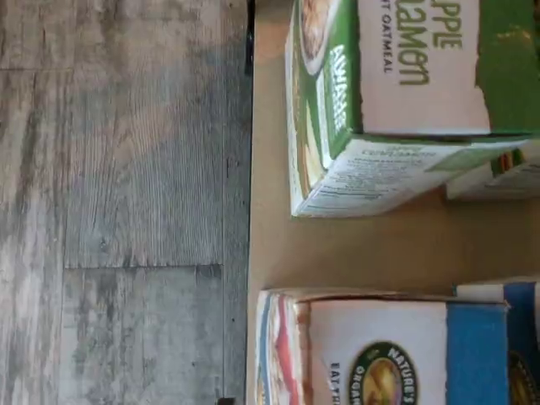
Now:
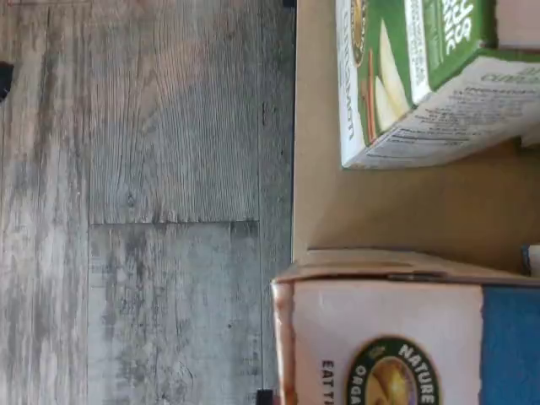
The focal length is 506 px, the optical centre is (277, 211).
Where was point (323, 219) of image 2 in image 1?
[275, 262]
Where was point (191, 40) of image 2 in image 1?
[163, 103]
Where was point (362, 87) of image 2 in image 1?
[298, 151]
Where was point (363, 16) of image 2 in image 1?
[298, 94]
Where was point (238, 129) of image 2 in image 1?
[204, 181]
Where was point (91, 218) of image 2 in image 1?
[66, 263]
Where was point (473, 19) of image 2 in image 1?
[346, 113]
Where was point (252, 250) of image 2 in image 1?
[216, 291]
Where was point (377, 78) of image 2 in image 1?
[306, 145]
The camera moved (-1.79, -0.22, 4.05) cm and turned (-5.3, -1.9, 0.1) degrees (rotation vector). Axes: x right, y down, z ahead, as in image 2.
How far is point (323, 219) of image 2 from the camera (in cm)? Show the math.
In image 1: (275, 262)
Lens distortion: small
Corrected for the turn = (275, 262) rotated by (5.3, 1.9, -0.1) degrees = (292, 215)
Disparity in x = 292 - 323 = -31 px
Pixels from centre = 292 - 277 = 15 px
Depth = (focal length * move right - pixels from centre * move ahead) / disparity = (506 * (-1.79) - 15 * 4.05) / (-31) = (-905.74 - 60.75) / (-31) = -966.49 / (-31) = 31.2 cm
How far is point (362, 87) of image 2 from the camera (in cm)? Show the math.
In image 1: (298, 151)
Lens distortion: small
Corrected for the turn = (298, 151) rotated by (5.3, 1.9, -0.1) degrees = (315, 103)
Disparity in x = 315 - 362 = -47 px
Pixels from centre = 315 - 277 = 38 px
Depth = (focal length * move right - pixels from centre * move ahead) / disparity = (506 * (-1.79) - 38 * 4.05) / (-47) = (-905.74 - 153.9) / (-47) = -1059.64 / (-47) = 22.5 cm
